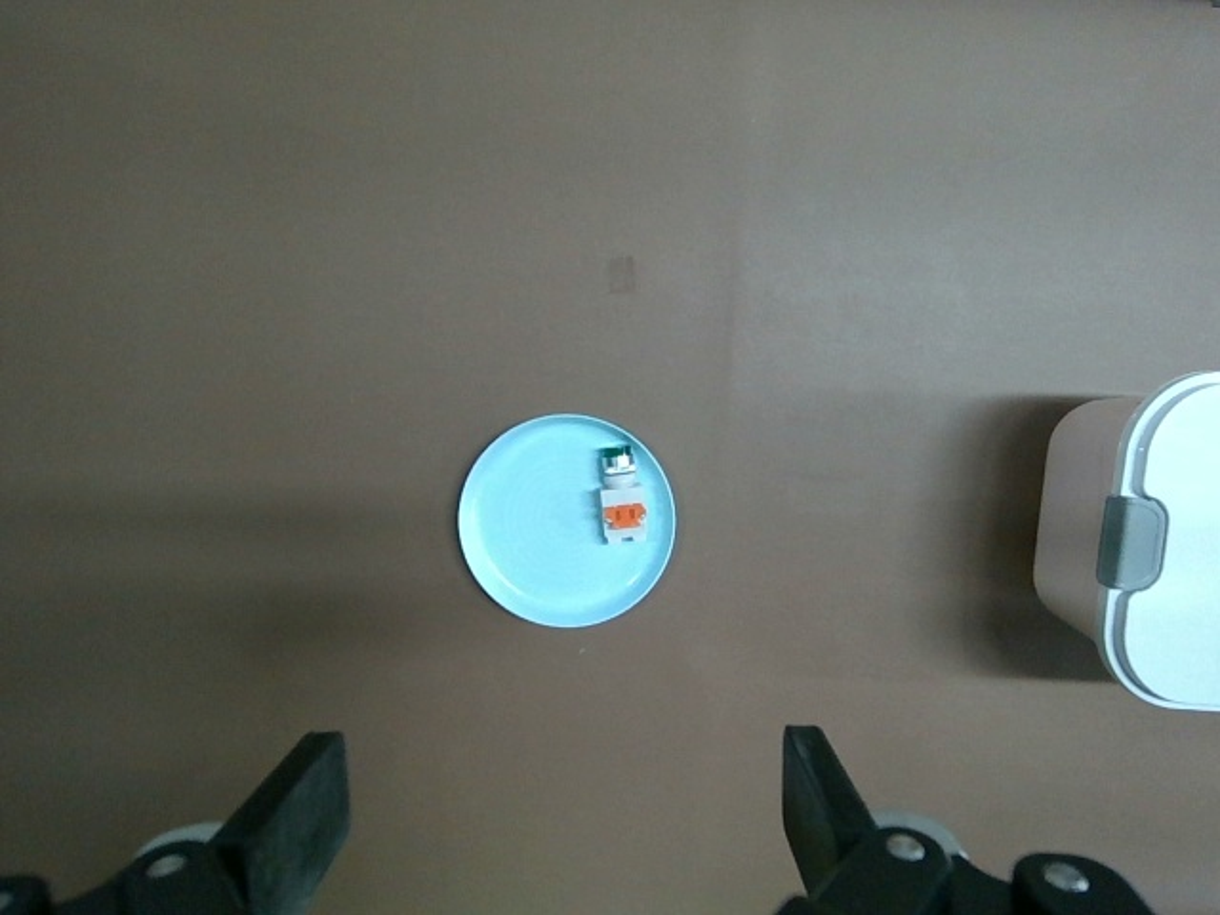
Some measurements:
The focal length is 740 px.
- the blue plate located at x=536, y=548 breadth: 19 cm.
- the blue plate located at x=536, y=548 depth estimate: 64 cm.
